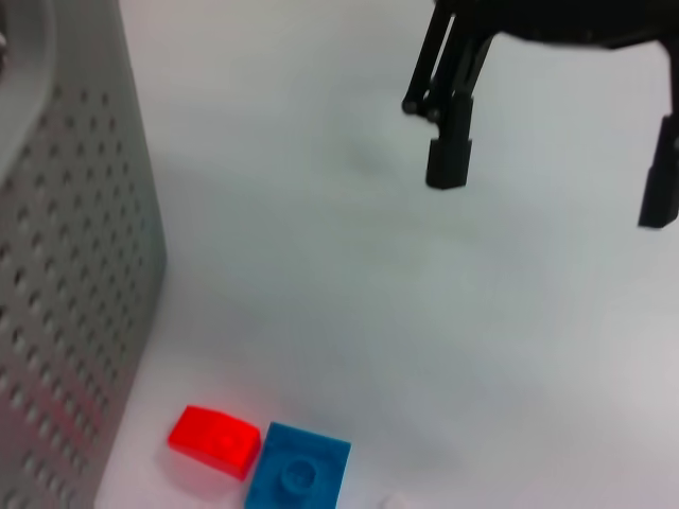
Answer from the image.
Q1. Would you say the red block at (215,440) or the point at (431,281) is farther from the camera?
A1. The point at (431,281)

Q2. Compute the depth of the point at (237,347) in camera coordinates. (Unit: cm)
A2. About 27.4 cm

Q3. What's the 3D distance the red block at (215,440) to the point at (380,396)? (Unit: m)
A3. About 0.070 m

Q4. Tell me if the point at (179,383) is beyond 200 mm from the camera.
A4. Yep

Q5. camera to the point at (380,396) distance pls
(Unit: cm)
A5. About 26.6 cm

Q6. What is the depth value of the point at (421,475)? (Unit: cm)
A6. About 25.0 cm

